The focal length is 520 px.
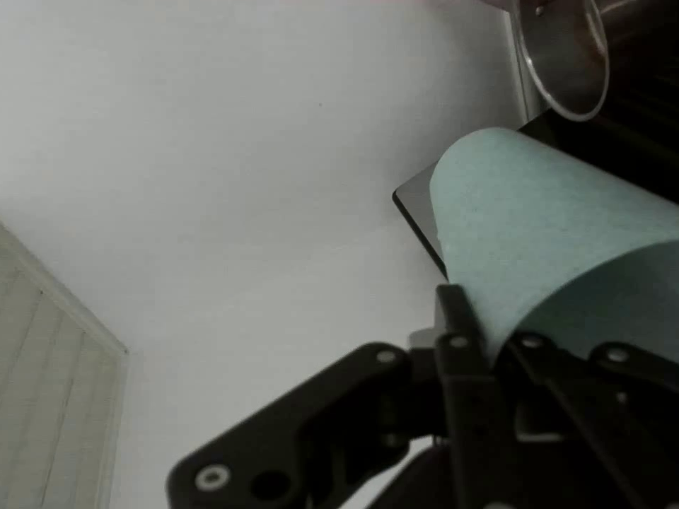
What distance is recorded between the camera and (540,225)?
139 mm

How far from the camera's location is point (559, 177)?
0.518 ft

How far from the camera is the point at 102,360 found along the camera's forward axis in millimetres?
781

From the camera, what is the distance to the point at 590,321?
18.9 cm

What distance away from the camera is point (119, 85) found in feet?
2.005

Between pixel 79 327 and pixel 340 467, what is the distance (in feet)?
2.471

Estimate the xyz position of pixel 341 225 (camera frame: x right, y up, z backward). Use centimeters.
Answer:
(0.4, 4.3, -78.8)

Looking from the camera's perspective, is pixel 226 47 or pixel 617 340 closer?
pixel 617 340

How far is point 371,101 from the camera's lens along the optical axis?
0.690m

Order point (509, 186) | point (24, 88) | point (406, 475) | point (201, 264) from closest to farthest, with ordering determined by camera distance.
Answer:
point (406, 475) → point (509, 186) → point (24, 88) → point (201, 264)

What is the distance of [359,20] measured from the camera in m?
0.631

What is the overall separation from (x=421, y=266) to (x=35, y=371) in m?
0.506

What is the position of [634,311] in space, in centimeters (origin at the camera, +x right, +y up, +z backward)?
(10.5, -2.0, -17.8)

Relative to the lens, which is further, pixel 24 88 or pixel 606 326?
pixel 24 88

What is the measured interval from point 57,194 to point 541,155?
2.097 ft

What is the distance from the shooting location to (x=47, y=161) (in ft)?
2.104

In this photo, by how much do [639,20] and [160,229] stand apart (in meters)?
0.597

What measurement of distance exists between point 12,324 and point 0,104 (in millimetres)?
251

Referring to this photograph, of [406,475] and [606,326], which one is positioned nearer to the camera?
[406,475]

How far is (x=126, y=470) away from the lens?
0.691 meters

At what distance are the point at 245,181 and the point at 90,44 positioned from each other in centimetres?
23.0

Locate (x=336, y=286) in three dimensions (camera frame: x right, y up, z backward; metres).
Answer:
(-0.004, -0.049, -0.785)

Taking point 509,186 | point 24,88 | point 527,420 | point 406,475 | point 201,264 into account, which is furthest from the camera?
point 201,264
